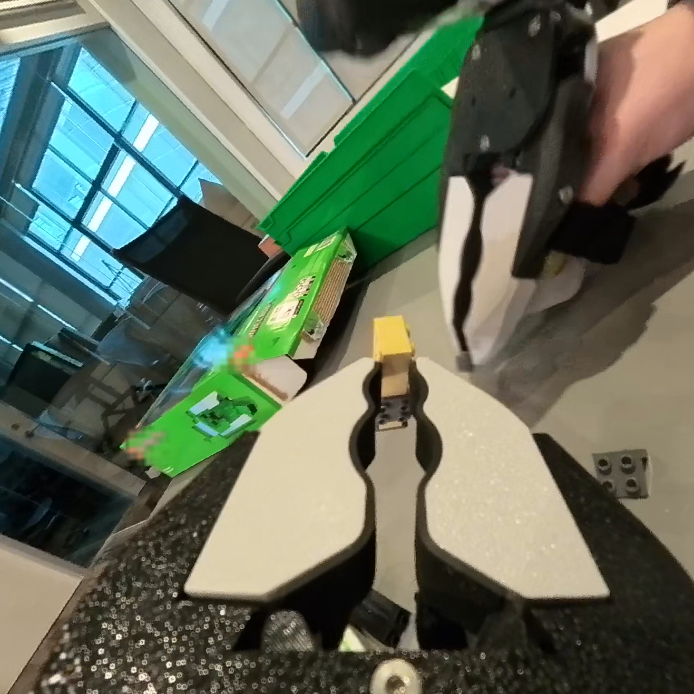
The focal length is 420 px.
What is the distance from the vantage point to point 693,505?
119 mm

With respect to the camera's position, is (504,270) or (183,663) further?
(504,270)

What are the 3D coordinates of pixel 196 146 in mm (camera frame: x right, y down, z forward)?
(-1302, -1745, 4222)

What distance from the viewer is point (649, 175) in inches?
8.55

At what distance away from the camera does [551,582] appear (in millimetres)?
58

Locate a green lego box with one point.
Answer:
(236, 379)

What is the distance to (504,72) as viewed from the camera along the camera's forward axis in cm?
18.5

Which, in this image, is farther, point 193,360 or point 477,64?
point 193,360

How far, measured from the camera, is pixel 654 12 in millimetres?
370

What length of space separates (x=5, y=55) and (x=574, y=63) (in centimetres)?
409.6

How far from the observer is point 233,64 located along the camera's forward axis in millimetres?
4096

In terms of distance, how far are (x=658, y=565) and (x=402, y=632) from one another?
0.456 ft

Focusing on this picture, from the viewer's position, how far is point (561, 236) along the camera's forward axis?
0.595 feet

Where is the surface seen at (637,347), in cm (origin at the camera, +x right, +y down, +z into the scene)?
(13.0, 0.1, 17.6)

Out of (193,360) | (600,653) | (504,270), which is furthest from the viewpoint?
(193,360)

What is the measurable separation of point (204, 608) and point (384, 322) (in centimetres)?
10.0

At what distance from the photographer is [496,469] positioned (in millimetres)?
81

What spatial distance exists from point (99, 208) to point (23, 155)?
739 millimetres
